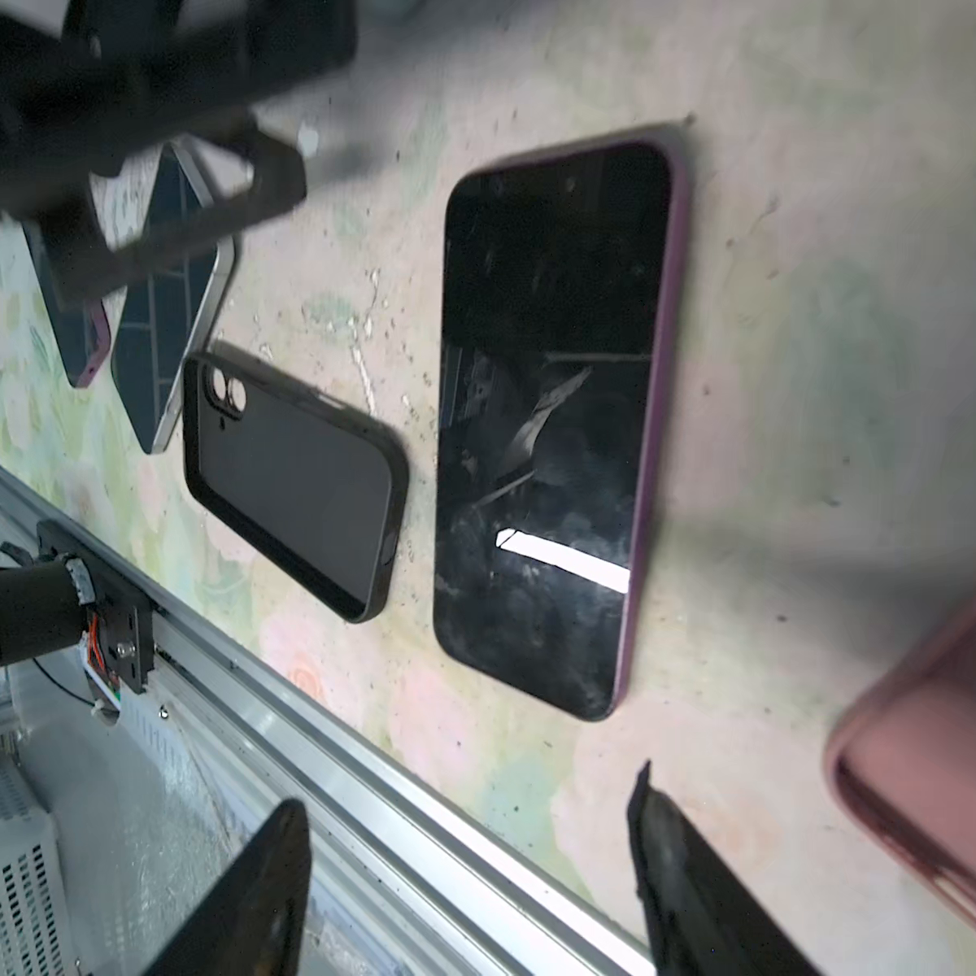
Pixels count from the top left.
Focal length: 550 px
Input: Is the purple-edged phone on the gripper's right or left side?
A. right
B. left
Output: A. right
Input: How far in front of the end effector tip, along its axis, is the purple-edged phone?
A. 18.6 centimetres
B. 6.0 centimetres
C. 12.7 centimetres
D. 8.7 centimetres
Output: D. 8.7 centimetres
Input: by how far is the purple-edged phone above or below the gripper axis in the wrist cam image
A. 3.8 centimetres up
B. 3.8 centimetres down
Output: A. 3.8 centimetres up
